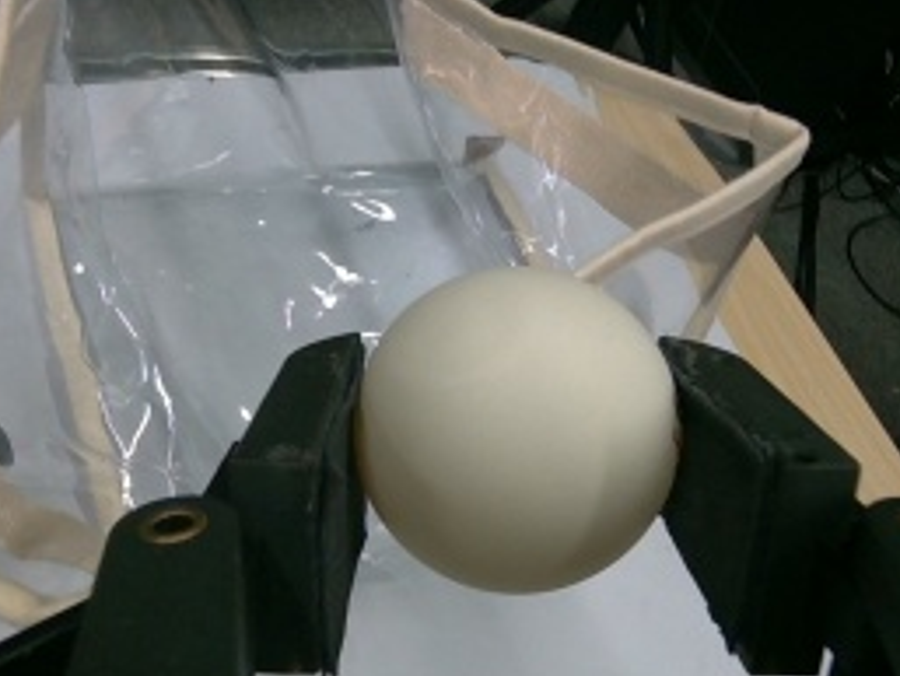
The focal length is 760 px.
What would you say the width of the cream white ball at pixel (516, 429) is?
Approximately 3.7 centimetres.
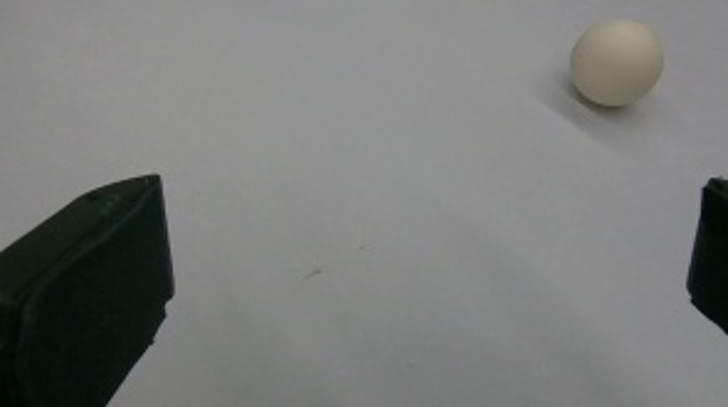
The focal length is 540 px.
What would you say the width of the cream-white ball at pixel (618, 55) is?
Approximately 3.8 centimetres.
